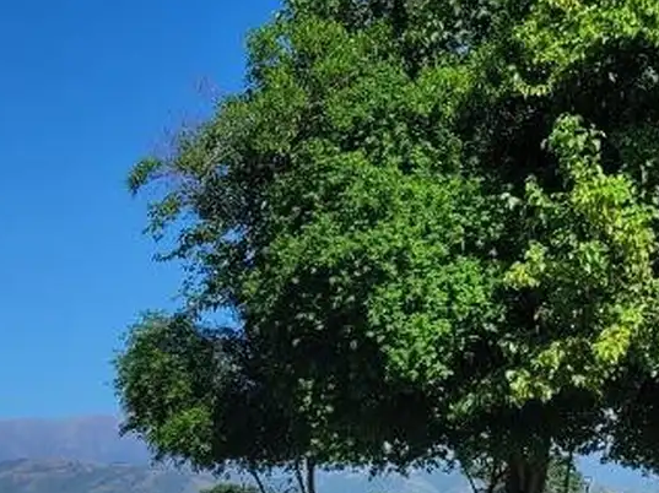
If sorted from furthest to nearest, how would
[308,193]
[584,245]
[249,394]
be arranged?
[249,394] → [308,193] → [584,245]

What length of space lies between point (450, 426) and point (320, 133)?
4.32 meters

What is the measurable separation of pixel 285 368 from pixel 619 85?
19.3 ft

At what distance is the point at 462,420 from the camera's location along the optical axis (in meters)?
20.5

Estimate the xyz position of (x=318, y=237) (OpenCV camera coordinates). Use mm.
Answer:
(-136, -112, 19295)

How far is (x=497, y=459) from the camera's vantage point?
21655 millimetres

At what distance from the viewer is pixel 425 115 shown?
20.3 metres

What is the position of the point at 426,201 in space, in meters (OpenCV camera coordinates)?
(1.17, -0.54, 19.13)

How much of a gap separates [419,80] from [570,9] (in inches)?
127

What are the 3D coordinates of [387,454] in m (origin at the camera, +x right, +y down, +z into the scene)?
(0.82, 2.98, 22.69)

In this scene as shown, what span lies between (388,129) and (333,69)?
1.48 meters

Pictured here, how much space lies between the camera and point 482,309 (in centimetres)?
1862

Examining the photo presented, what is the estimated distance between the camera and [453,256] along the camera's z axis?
19.0 meters

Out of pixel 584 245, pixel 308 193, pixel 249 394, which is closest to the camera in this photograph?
pixel 584 245

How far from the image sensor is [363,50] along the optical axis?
71.9 feet

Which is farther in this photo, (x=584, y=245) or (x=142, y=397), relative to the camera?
(x=142, y=397)

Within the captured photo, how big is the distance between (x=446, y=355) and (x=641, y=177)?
3.02 m

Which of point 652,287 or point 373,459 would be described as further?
point 373,459

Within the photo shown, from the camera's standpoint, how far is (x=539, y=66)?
18.8 m

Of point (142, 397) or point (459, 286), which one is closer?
point (459, 286)

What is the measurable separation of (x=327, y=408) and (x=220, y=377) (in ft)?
18.6

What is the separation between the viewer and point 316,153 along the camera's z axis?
20.5 m

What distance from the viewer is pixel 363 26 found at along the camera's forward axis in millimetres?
23451
